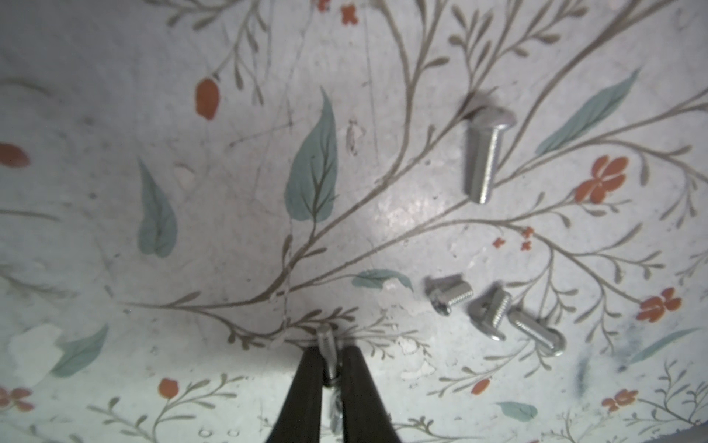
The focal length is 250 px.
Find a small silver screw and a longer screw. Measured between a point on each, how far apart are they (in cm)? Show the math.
Small silver screw: pixel (488, 323), depth ≈ 9.6 cm
Longer screw: pixel (325, 337), depth ≈ 9.1 cm
Offset across the image ≈ 6.3 cm
Depth offset = 9.6 - 9.1 = 0.5 cm
Straight-line distance = √(offset across the image² + depth offset²) = √(6.3² + 0.5²) = 6.3 cm
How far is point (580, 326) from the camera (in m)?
0.105
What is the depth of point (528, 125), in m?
0.070
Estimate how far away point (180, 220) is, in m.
0.071
